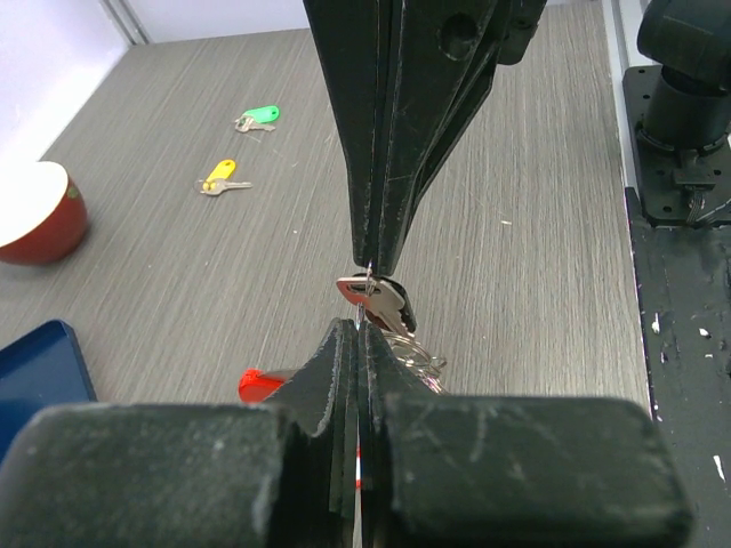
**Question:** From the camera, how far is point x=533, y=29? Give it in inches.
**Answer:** Roughly 5.2 inches.

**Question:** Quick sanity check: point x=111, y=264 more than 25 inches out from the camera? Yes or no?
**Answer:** No.

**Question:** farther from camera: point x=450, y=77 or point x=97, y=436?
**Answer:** Point x=450, y=77.

